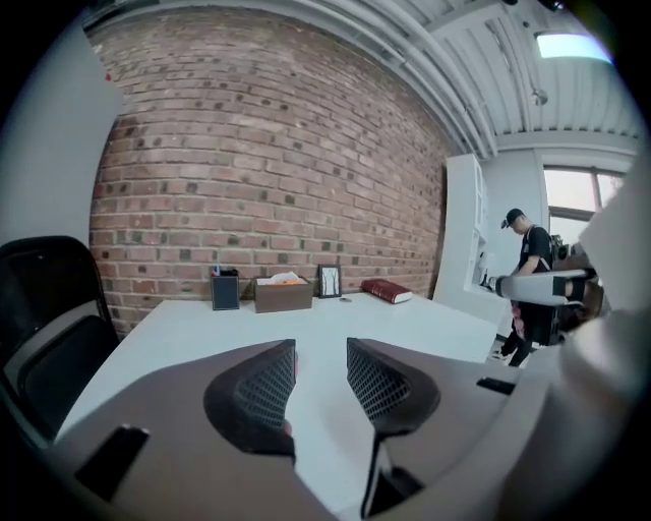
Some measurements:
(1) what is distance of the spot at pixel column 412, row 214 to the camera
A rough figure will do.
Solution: 95cm
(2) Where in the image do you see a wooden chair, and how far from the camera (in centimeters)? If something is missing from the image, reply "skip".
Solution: skip
